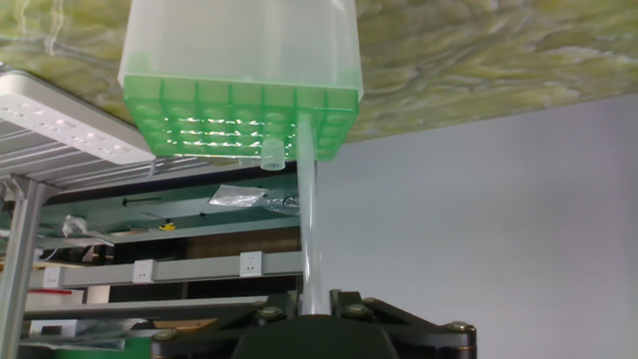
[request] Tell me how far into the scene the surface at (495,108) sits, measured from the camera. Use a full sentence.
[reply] The surface at (495,108) sits 22.0 inches from the camera.
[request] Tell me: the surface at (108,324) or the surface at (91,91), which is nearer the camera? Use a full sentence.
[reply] The nearer to the camera, of the surface at (108,324) and the surface at (91,91), is the surface at (91,91).
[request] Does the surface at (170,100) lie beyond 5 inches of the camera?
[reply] Yep
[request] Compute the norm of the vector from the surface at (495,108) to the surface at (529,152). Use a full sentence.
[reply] The distance of the surface at (495,108) from the surface at (529,152) is about 7.7 inches.
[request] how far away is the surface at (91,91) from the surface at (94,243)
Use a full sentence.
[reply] The actual distance between the surface at (94,243) and the surface at (91,91) is close to 68.2 inches.
